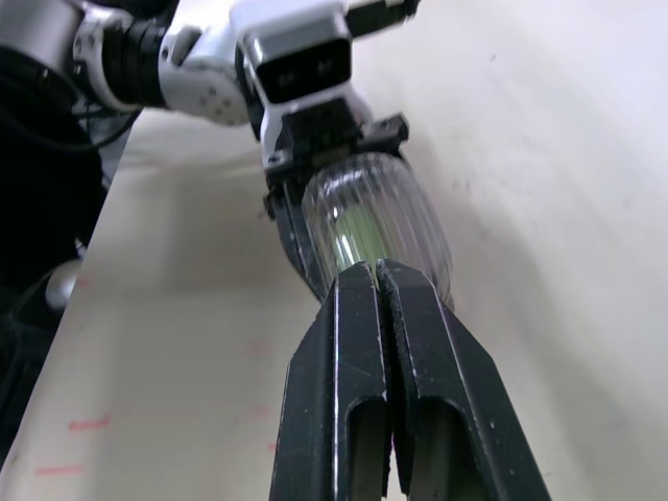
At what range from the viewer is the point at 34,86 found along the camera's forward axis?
29.8 cm

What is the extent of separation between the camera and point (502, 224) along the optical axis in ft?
0.88

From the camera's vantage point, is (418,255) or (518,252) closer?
(418,255)

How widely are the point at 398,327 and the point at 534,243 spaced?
22.4cm

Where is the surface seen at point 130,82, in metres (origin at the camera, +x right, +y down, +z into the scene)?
(-0.144, -0.119, 0.285)

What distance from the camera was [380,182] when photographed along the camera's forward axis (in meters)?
0.15

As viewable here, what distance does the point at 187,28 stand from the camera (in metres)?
0.28

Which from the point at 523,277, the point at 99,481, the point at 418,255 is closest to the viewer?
the point at 418,255

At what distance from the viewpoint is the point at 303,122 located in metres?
0.20

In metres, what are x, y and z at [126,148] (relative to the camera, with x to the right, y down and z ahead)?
(-0.185, -0.091, 0.358)

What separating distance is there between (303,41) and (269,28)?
14 millimetres

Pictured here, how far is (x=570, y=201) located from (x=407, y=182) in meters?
0.19

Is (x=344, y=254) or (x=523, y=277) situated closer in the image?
(x=344, y=254)

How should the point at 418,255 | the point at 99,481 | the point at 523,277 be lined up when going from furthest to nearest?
the point at 523,277 > the point at 99,481 > the point at 418,255

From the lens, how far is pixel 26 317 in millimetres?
353

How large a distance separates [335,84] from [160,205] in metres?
0.18

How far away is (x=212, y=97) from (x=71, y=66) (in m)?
0.11

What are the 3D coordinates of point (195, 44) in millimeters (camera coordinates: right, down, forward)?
(-95, -141, 275)

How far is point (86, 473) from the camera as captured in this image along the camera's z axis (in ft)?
0.62

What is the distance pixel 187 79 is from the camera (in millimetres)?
273

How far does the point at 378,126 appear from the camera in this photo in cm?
19.4

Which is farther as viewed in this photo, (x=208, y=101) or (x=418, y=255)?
(x=208, y=101)

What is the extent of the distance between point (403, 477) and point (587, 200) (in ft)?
0.91
